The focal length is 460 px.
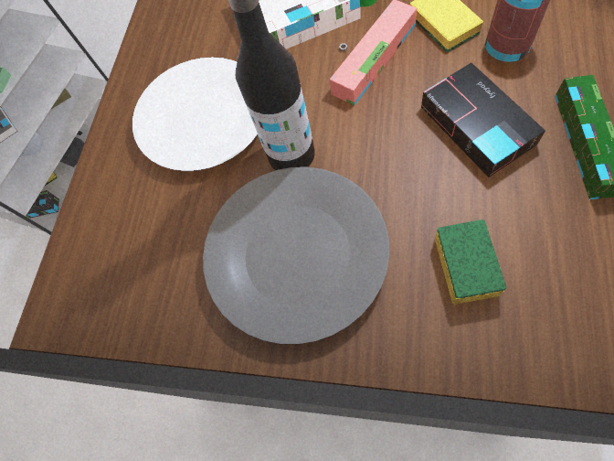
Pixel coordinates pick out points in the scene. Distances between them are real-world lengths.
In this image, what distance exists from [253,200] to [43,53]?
1.421 m

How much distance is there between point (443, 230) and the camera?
603 millimetres

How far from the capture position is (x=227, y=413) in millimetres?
1381

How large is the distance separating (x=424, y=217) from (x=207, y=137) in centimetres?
37.2

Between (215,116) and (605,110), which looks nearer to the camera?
(605,110)

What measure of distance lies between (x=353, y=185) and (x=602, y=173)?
1.110 ft

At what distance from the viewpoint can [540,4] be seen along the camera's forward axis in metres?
0.633

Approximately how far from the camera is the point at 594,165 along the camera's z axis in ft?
1.991

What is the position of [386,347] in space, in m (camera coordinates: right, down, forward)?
(0.105, 0.152, 0.591)

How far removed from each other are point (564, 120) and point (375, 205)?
0.327 m

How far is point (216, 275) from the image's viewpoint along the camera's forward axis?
0.642 meters

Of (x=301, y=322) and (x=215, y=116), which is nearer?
(x=301, y=322)

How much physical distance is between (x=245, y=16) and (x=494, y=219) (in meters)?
0.423

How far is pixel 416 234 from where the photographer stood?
64.5cm

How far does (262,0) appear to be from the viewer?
866mm

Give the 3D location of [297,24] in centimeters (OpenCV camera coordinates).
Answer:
(-1.6, -35.0, 77.8)

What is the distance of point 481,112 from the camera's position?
66.4 centimetres

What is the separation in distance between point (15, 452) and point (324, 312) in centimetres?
134.2

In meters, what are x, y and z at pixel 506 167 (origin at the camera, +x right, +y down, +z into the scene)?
(0.298, -0.093, 0.667)

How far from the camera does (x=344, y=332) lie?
1.988 feet
